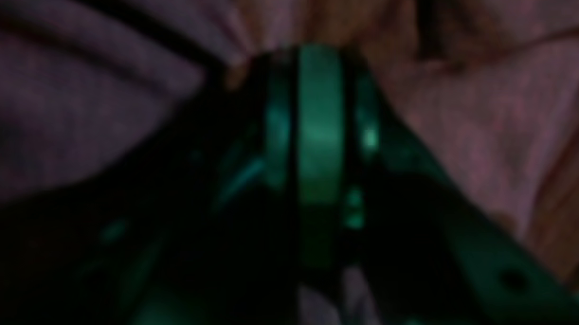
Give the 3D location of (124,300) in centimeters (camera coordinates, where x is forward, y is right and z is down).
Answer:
(6.3, -1.9, 1.6)

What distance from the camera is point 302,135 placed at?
0.306ft

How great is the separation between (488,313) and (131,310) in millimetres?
41

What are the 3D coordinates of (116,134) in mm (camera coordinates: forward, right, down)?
(96, -32, -6)

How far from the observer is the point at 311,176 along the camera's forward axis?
9.4 centimetres

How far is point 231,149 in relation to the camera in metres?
0.088

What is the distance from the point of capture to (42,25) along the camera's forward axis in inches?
3.47

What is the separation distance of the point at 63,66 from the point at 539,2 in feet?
0.318

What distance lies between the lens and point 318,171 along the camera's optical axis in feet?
0.309

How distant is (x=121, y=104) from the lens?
9.6 cm

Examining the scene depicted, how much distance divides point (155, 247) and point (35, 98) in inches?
1.54

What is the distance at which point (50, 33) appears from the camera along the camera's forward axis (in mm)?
89

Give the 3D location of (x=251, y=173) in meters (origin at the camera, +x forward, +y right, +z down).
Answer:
(0.089, -0.006, 0.002)

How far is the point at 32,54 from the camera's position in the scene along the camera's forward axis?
89 mm

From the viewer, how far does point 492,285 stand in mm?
63
